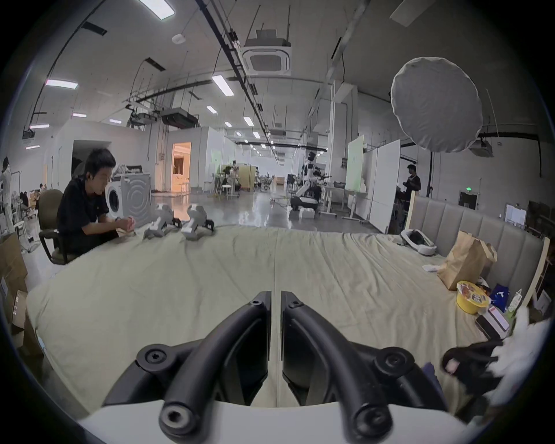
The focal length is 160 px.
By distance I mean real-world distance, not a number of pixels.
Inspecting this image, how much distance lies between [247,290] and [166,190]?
751.2cm

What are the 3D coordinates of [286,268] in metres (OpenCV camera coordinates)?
(0.031, 0.169, 0.593)

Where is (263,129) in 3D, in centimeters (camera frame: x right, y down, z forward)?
(-66.5, -432.7, 681.3)

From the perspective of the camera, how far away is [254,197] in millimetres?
5734

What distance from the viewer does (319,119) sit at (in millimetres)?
6030

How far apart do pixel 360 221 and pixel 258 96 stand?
251.19 inches

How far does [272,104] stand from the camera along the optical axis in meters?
6.030

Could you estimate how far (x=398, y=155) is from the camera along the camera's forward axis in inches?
84.72

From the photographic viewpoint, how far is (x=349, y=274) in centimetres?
57.1

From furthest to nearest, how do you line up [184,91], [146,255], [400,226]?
[184,91]
[400,226]
[146,255]

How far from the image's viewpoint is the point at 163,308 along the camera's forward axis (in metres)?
0.313

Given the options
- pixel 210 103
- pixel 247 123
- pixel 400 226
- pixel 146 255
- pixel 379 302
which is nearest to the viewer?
pixel 379 302

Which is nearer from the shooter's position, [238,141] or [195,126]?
[195,126]

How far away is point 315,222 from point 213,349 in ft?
11.012

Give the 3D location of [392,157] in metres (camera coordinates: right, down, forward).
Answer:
(2.091, -1.186, 2.352)

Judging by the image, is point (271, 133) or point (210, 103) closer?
point (210, 103)

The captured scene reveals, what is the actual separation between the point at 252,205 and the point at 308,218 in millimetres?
1718

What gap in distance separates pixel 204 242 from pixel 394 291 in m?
0.829

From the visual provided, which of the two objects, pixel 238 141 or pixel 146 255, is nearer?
pixel 146 255

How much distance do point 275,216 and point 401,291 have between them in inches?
128.01

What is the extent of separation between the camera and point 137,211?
1.835m

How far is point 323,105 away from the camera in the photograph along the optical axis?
5.470 meters

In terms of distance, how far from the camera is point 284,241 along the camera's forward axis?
85.4 centimetres
